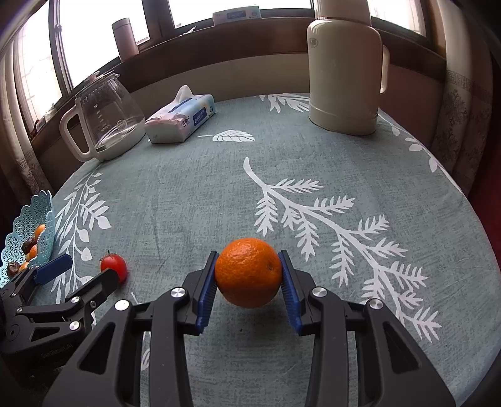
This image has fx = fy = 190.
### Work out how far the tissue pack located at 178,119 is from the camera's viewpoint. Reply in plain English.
The tissue pack located at 178,119 is at a depth of 29.0 cm.

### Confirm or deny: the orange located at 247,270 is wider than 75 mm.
Nope.

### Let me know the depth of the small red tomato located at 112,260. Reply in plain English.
The distance between the lens and the small red tomato located at 112,260 is 13.6 cm.

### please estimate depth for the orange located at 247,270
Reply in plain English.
In camera coordinates, the orange located at 247,270 has a depth of 9.1 cm.

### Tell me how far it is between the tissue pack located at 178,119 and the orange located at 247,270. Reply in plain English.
The actual distance between the tissue pack located at 178,119 and the orange located at 247,270 is close to 29.4 cm.

